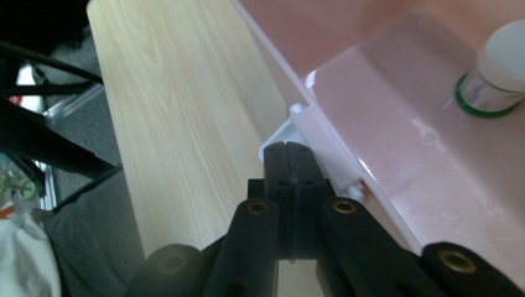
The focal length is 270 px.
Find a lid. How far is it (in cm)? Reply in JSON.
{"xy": [502, 55], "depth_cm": 15.0}
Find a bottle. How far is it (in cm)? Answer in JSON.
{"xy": [490, 87], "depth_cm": 16.3}
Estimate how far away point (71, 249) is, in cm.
32.9
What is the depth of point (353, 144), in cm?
21.2
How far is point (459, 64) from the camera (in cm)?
20.5
